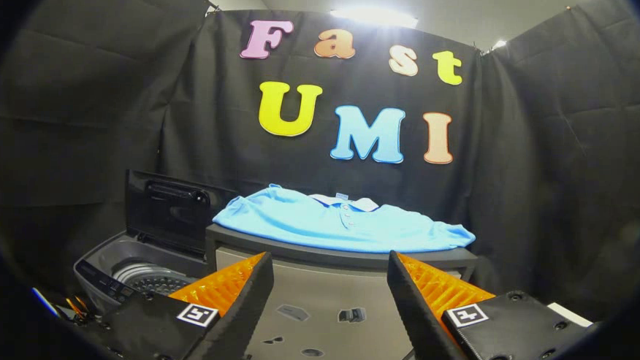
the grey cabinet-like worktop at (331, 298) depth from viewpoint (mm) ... 298
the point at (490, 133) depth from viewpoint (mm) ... 1066
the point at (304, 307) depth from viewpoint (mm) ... 303
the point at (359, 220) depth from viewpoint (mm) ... 408
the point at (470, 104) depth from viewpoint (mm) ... 1148
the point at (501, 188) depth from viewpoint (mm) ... 946
